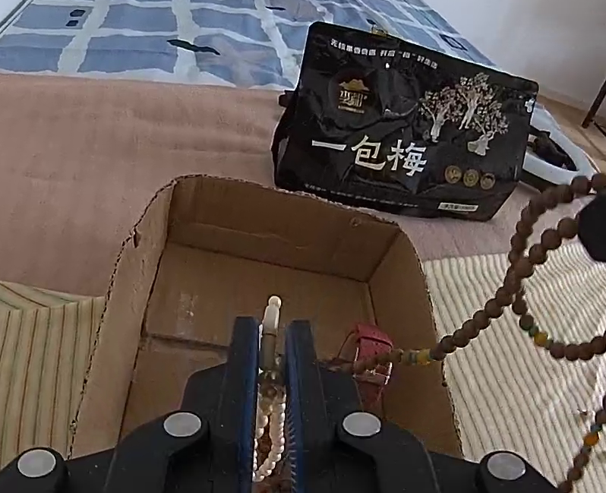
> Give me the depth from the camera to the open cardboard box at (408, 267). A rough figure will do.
30 cm
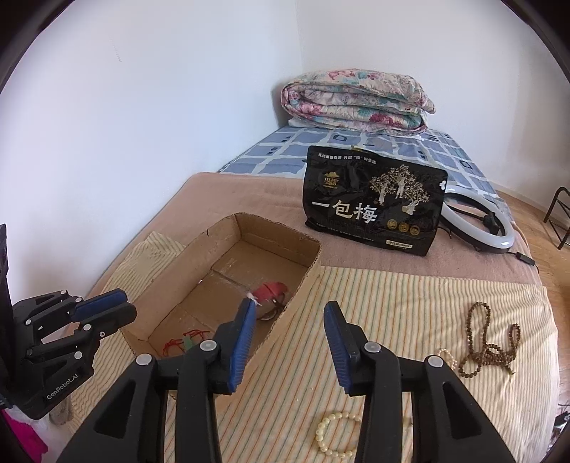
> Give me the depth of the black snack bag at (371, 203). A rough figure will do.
34 cm
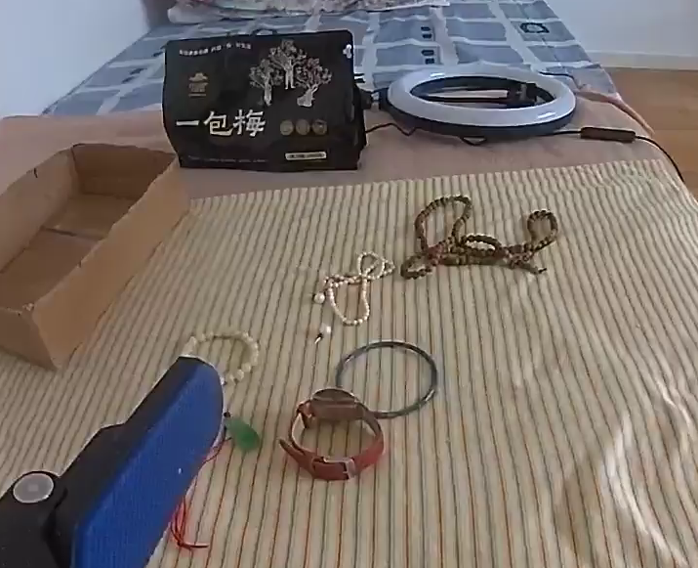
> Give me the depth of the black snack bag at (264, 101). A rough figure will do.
66 cm
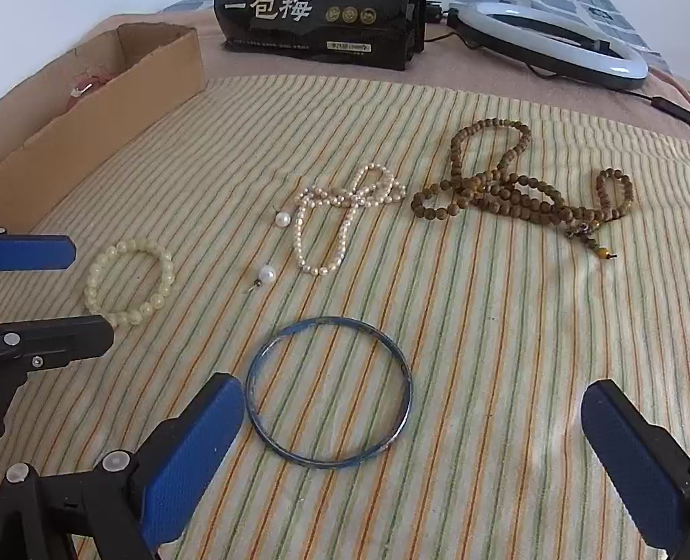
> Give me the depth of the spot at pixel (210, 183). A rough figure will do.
25 cm
